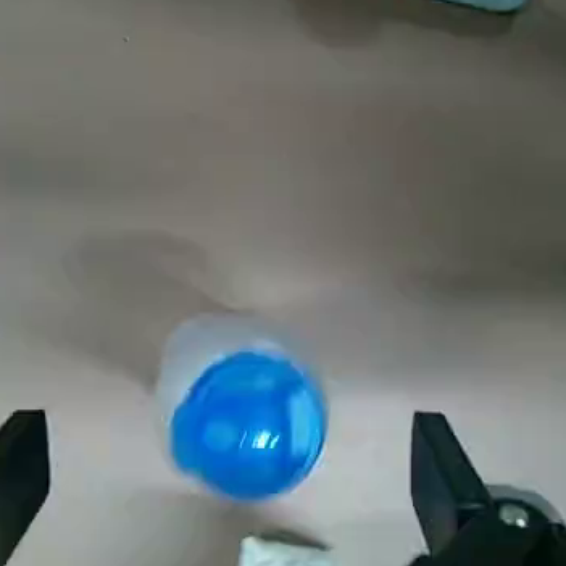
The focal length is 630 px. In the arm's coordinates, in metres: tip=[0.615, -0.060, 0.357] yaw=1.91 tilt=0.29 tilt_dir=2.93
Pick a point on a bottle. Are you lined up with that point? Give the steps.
Bottle: pixel (241, 403)
Spot straight below the gripper: (211, 368)
Offset right in the image ~ 0.012 m
Offset up in the image ~ -0.014 m
Image right, in the arm's axes = (cos(yaw), sin(yaw)) = (cos(1.91), sin(1.91)) = (-0.333, 0.943)
Image up, in the arm's axes = (-sin(yaw), cos(yaw)) = (-0.943, -0.333)
Move = offset right * image right + offset up * image up = 0.012 * (-0.333, 0.943) + (-0.014) * (-0.943, -0.333) = (0.009, 0.016) m
Target = tip + move = (0.615, -0.060) + (0.009, 0.016) = (0.624, -0.044) m
Length of the move = sqrt(0.009**2 + 0.016**2) = 0.018 m
Lined up (within 0.02 m)? 0.018 < 0.02, so yes
